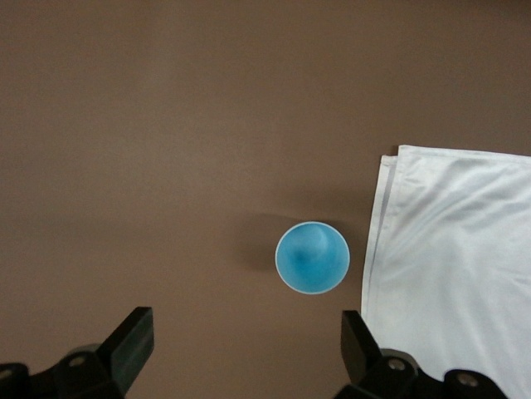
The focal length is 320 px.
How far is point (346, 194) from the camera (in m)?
0.410
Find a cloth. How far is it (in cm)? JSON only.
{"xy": [446, 290], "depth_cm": 41.0}
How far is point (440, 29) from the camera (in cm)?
39.2
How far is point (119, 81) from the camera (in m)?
0.414
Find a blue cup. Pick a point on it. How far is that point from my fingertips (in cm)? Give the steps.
Where the fingertips would meet: pixel (247, 324), depth ≈ 16.4 cm
Blue cup: pixel (312, 257), depth ≈ 41.6 cm
Forward = object depth − fingertip depth = 41.6 − 16.4 = 25.2 cm
Right of the fingertips ≈ 6.8 cm
Down from the fingertips ≈ 0.8 cm
Straight-line distance = √(forward² + right² + down²) = √(25.2² + 6.8² + 0.8²) = 26.1 cm
